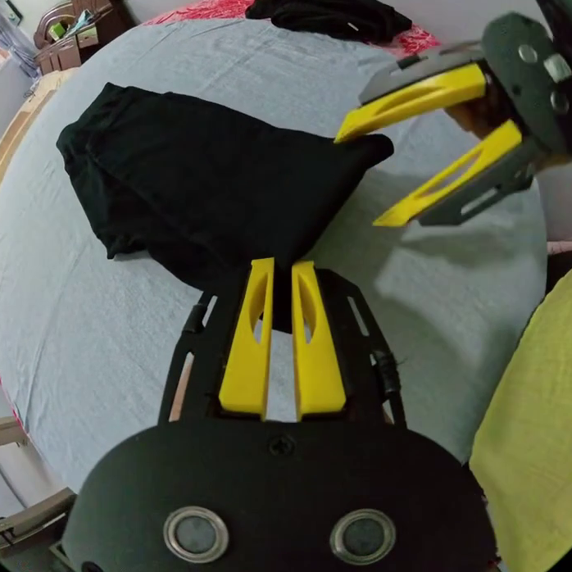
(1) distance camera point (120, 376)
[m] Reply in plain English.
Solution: The camera is separated from point (120, 376) by 0.242 m.
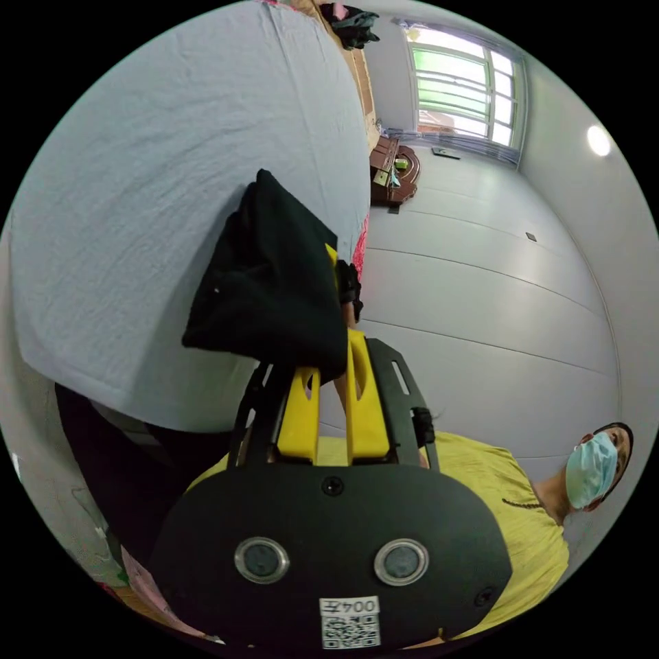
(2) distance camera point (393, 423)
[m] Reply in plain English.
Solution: The camera is separated from point (393, 423) by 0.070 m.
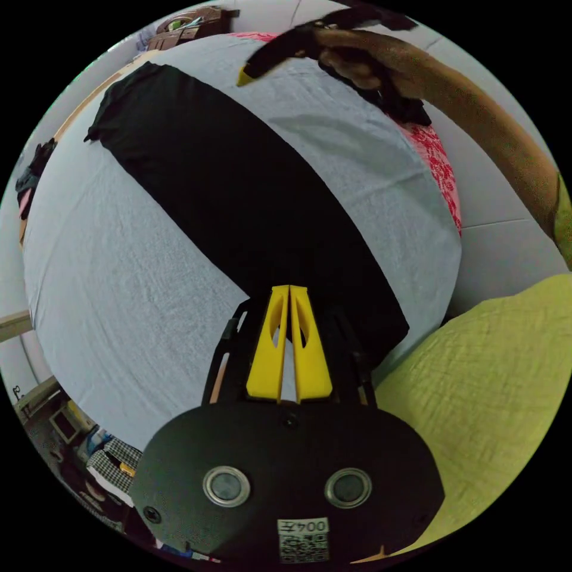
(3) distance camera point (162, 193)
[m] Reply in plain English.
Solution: The camera is separated from point (162, 193) by 0.143 m.
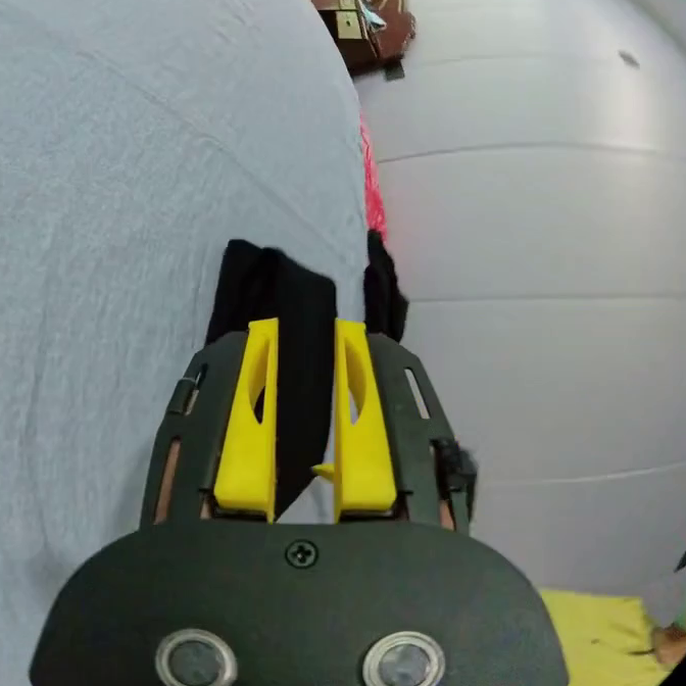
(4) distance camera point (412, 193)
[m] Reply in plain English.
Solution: The camera is separated from point (412, 193) by 0.994 m.
